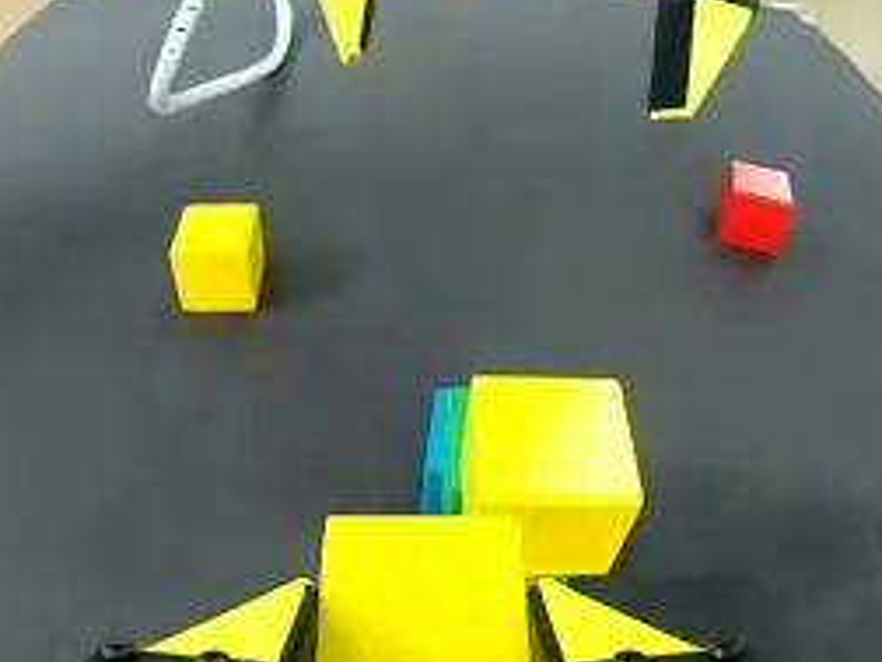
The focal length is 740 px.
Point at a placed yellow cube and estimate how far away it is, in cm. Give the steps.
Location: (551, 471)
Endpoints: (460, 476), (638, 476)
Span in pixels = 638 - 460 = 178 px
Physical span ≈ 3.2 cm
Depth = focal length · physical span / span in pixels = 740 · 3.2 / 178 = 13.3 cm
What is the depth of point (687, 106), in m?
0.188
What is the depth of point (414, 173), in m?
0.353
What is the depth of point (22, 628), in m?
0.179
